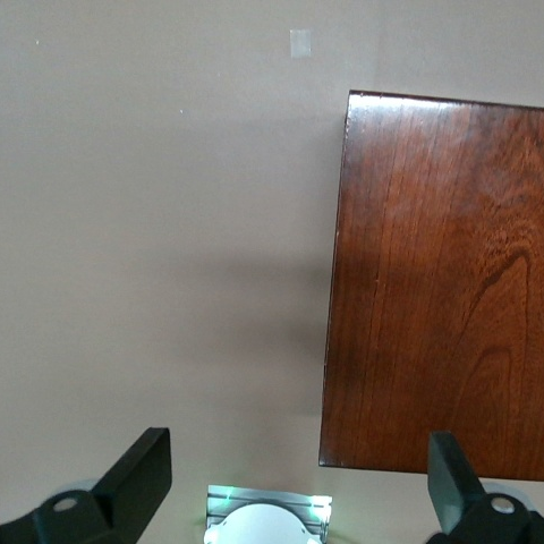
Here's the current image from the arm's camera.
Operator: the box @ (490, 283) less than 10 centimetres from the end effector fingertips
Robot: No
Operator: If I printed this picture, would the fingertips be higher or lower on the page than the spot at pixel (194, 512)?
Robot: Higher
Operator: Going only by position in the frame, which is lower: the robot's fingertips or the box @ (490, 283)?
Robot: The robot's fingertips
